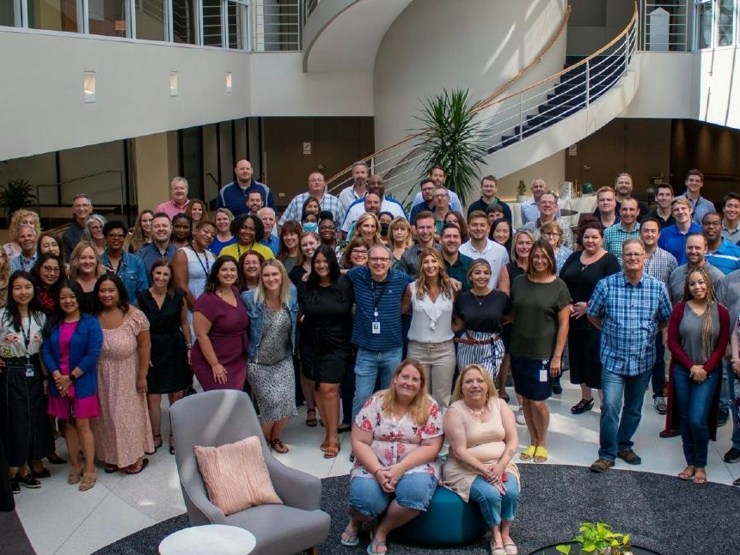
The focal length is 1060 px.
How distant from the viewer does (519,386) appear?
25.6 ft

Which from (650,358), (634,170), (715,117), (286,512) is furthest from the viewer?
(634,170)

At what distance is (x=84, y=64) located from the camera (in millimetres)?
10618

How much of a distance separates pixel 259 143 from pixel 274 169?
773 mm

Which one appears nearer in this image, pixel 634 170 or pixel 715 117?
pixel 715 117

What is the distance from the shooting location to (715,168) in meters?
20.4

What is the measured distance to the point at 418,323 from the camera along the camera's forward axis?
779cm

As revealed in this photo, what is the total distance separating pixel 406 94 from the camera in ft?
54.4

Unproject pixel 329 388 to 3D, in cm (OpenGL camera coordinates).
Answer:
(-30, -84, -809)

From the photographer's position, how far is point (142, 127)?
484 inches

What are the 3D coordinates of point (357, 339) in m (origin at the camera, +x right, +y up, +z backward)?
(-0.09, -0.47, -8.01)

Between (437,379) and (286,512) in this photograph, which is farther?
(437,379)

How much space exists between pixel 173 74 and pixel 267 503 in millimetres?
8136

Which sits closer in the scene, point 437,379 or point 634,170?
point 437,379

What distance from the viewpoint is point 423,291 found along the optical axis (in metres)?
7.78

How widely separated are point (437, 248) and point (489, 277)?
100 cm

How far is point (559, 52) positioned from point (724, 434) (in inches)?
381

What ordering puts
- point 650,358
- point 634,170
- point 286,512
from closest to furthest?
point 286,512 → point 650,358 → point 634,170

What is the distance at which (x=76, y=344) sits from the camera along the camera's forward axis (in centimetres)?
741

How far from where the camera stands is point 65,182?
1674cm

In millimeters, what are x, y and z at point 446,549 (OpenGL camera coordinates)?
(474, -1673, -6541)

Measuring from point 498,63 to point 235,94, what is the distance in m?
4.08

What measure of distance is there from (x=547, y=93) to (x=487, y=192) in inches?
238
